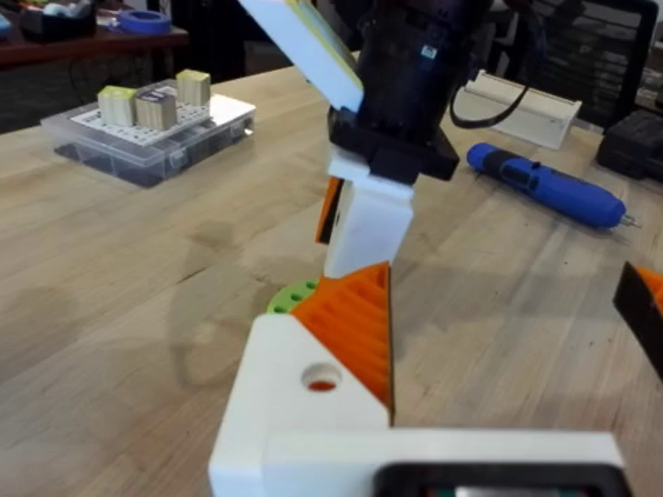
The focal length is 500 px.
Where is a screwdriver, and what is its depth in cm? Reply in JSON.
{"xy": [558, 191], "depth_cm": 59.8}
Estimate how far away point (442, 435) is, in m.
0.09
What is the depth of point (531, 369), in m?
0.39
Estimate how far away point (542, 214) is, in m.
0.61
